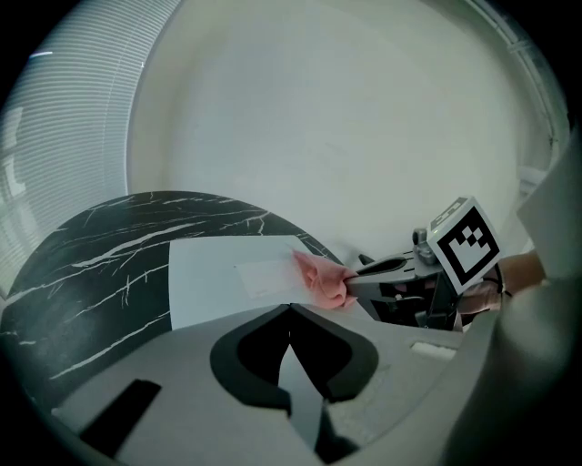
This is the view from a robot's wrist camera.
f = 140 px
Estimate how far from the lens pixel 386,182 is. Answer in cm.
61.6

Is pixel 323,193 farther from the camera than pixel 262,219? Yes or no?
Yes.

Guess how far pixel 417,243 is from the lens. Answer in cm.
14.2

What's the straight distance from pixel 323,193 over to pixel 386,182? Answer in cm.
35.1

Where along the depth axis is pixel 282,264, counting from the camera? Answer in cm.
21.3

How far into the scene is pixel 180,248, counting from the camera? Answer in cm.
15.7

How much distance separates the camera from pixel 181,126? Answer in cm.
63.9

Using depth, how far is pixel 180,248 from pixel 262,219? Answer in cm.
30.4

